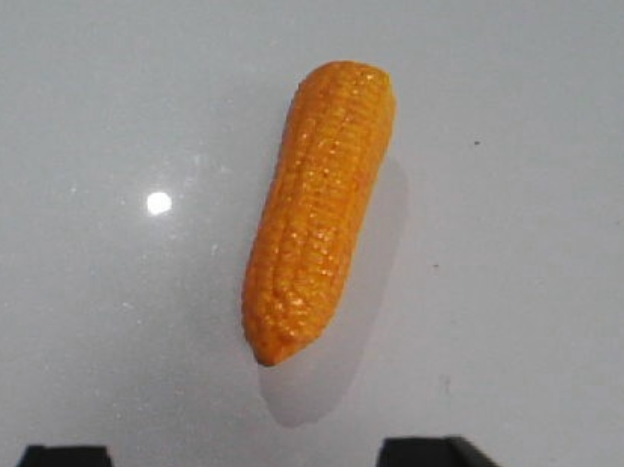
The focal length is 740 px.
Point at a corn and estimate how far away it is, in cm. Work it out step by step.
Position in the image: (339, 125)
Opposite edges: (275, 363), (356, 62)
Size in the image = sqrt((356 - 275)^2 + (363 - 62)^2) = 312 px
Physical size: about 13.1 cm
Distance = focal length * physical size / size in the image = 740 * 13.1 / 312 = 31.1 cm
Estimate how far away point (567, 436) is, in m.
0.28
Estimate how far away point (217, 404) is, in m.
0.30
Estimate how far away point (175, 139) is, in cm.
35.4
